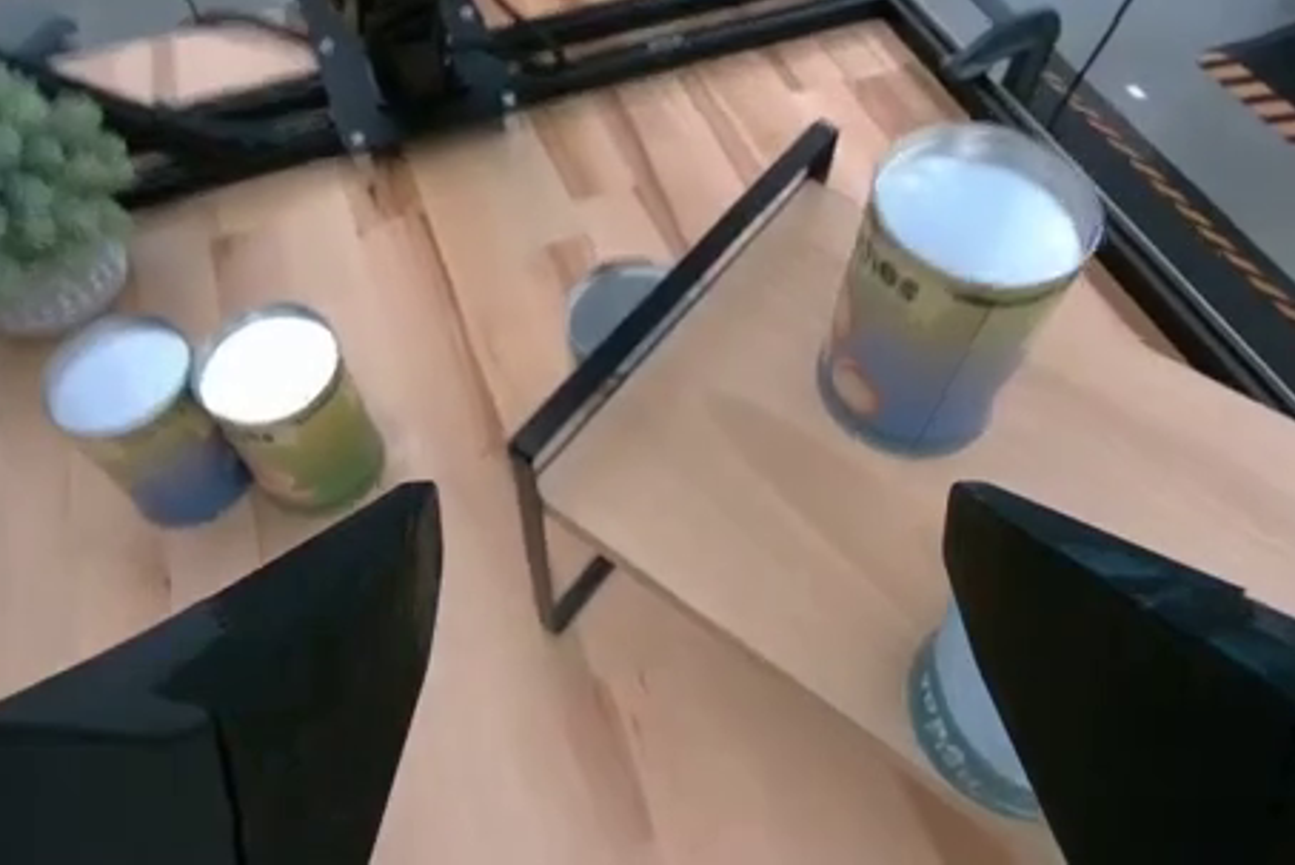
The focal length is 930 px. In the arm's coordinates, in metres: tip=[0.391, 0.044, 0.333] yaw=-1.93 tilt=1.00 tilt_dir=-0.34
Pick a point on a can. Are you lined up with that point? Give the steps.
Can: pixel (118, 369)
Spot straight below the gripper: below the picture
Error right in the picture: about -0.251 m
Error up in the picture: about 0.197 m
Picture right, in the arm's axes = (cos(yaw), sin(yaw)) = (cos(-1.93), sin(-1.93)) = (-0.352, -0.936)
Picture up, in the arm's axes = (-sin(yaw), cos(yaw)) = (0.936, -0.352)
Move = error right * picture right + error up * picture up = -0.251 * (-0.352, -0.936) + 0.197 * (0.936, -0.352) = (0.273, 0.166) m
Goal = tip + move = (0.391, 0.044) + (0.273, 0.166) = (0.664, 0.210) m
Length of the move = sqrt(0.273^2 + 0.166^2) = 0.320 m
Lined up (within 0.02 m)? 0.320 >= 0.02, so no
